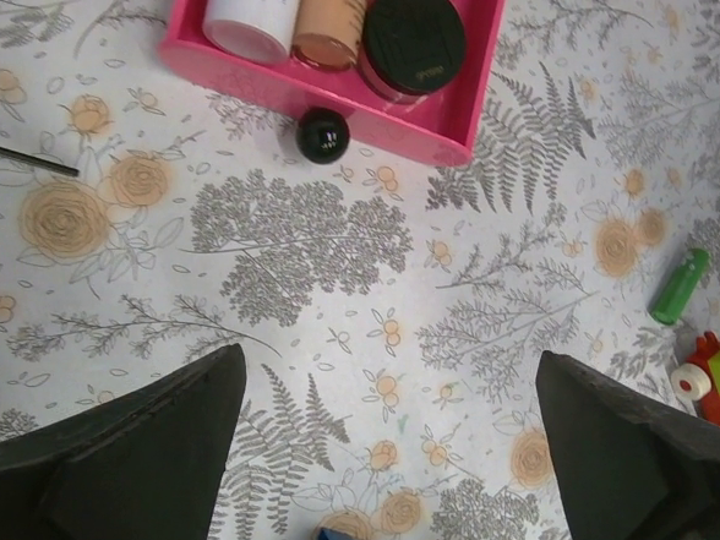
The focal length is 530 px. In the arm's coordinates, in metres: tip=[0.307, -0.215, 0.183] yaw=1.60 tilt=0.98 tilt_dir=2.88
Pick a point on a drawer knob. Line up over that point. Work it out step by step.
Drawer knob: at (323, 135)
Going straight down, the gripper lands at: (276, 344)
Gap right in the image ≈ 0.016 m
Gap up in the image ≈ 0.114 m
Image right, in the arm's axes = (cos(yaw), sin(yaw)) = (cos(1.60), sin(1.60)) = (-0.029, 1.000)
Image up, in the arm's axes = (-sin(yaw), cos(yaw)) = (-1.000, -0.029)
Move = gap right × image right + gap up × image up = 0.016 × (-0.029, 1.000) + 0.114 × (-1.000, -0.029) = (-0.114, 0.013) m
Target = tip + move = (0.307, -0.215) + (-0.114, 0.013) = (0.193, -0.202) m
Distance to move = √((-0.114)² + 0.013²) = 0.115 m
Already lined up (within 0.02 m)? 0.115 ≥ 0.02, so no
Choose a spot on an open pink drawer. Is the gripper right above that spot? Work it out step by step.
Open pink drawer: at (421, 130)
Going straight down, the gripper lands at: (276, 344)
Gap right in the image ≈ 0.066 m
Gap up in the image ≈ 0.118 m
Image right, in the arm's axes = (cos(yaw), sin(yaw)) = (cos(1.60), sin(1.60)) = (-0.029, 1.000)
Image up, in the arm's axes = (-sin(yaw), cos(yaw)) = (-1.000, -0.029)
Move = gap right × image right + gap up × image up = 0.066 × (-0.029, 1.000) + 0.118 × (-1.000, -0.029) = (-0.120, 0.063) m
Target = tip + move = (0.307, -0.215) + (-0.120, 0.063) = (0.187, -0.152) m
Distance to move = √((-0.120)² + 0.063²) = 0.136 m
Lined up (within 0.02 m)? 0.136 ≥ 0.02, so no
